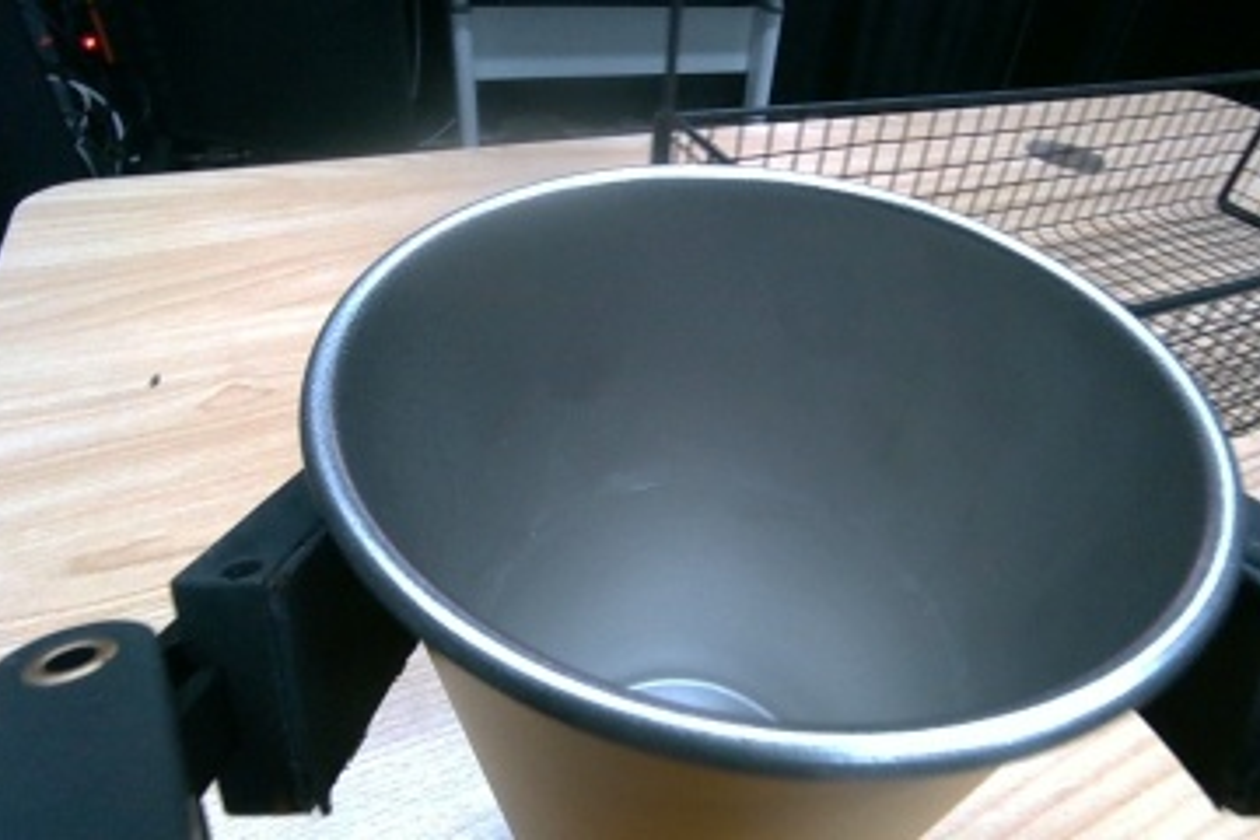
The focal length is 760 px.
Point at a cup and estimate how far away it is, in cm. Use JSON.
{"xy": [771, 474], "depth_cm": 11.5}
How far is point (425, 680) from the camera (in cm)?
17.6
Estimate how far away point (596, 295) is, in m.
0.10
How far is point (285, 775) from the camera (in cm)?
6.3
